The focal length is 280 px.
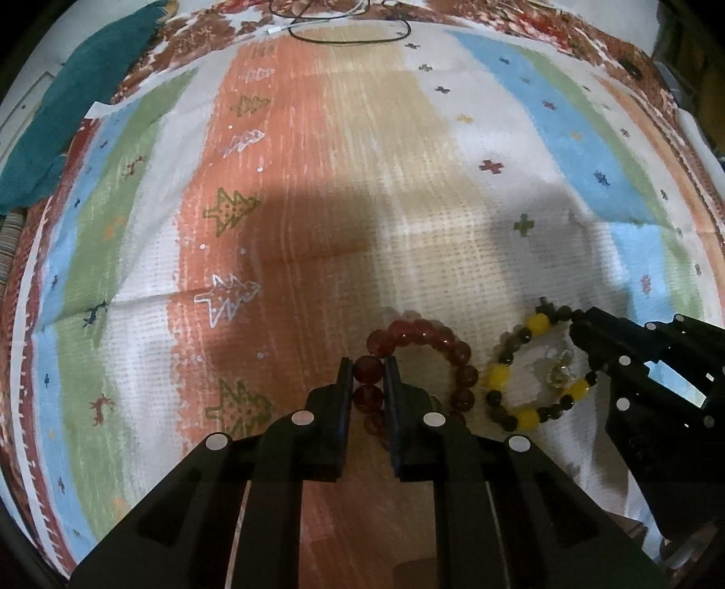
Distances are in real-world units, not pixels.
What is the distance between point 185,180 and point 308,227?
124 mm

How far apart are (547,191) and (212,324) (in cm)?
24.4

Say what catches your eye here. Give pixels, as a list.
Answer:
- yellow-and-black bead bracelet (498,378)
- teal cloth (68,113)
- dark red bead bracelet (453,349)

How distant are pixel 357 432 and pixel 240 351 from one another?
75 mm

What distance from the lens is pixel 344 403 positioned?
87 mm

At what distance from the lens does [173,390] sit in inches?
5.05

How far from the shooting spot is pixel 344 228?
16.0 centimetres

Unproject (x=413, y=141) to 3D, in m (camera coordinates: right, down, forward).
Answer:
(0.034, -0.118, 0.182)

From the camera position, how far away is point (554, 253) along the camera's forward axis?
0.15 meters

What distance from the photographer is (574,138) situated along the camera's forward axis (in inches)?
7.69

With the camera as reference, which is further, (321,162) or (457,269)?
(321,162)

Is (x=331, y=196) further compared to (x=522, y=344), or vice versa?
(x=331, y=196)

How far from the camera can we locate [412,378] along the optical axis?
0.456 feet

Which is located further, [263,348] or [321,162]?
[321,162]

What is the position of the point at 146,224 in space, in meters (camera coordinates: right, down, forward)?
(-0.175, -0.059, 0.164)

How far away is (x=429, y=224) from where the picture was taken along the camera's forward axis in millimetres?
159

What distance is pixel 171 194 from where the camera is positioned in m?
0.17

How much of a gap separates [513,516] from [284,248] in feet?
0.53
